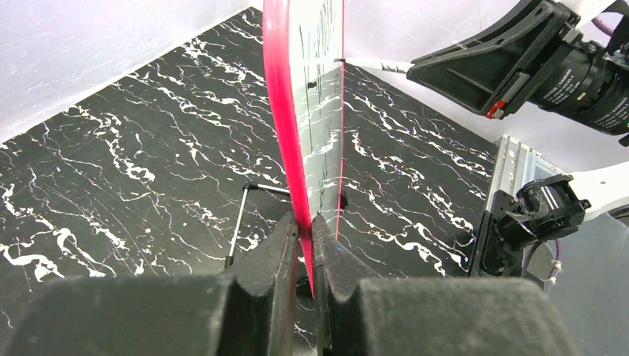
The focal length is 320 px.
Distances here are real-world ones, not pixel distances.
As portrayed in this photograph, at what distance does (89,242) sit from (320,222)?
417mm

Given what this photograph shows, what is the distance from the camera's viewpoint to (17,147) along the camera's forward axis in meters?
0.465

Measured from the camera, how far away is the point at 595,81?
27.3 cm

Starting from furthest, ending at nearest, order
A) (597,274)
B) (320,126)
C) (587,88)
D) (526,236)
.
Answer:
(597,274) > (526,236) > (587,88) > (320,126)

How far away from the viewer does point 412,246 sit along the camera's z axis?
0.534m

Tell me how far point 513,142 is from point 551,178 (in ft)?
0.995

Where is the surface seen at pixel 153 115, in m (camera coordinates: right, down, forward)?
(-0.271, -0.115, 0.556)

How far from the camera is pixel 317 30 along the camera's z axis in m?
0.122

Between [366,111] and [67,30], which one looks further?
[366,111]

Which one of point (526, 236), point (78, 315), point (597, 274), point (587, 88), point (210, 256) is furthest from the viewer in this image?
point (597, 274)

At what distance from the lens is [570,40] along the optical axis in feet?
0.805

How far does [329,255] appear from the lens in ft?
0.302

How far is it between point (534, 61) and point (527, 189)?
1.004 ft

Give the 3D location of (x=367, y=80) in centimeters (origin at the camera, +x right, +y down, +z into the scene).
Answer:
(14.0, -23.9, 76.2)

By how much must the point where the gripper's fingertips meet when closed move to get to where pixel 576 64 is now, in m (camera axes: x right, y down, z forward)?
(0.232, -0.118, 0.122)

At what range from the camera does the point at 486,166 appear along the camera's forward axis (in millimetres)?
694

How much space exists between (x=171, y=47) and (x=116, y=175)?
32.1 centimetres

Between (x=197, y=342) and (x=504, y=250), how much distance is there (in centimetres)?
64.7

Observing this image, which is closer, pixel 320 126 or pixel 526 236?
pixel 320 126

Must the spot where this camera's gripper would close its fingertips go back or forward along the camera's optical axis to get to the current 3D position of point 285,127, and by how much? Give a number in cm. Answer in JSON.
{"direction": "back", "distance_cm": 5.8}

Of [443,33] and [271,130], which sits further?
[443,33]

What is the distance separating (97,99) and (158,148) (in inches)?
5.90

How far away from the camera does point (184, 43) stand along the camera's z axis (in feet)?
2.224

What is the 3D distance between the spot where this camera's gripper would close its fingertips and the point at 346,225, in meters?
0.385

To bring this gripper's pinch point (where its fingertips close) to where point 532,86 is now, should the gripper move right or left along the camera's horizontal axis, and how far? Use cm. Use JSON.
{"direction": "right", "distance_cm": 19.7}

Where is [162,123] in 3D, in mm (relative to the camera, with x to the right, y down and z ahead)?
(-252, -100, 552)

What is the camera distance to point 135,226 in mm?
443
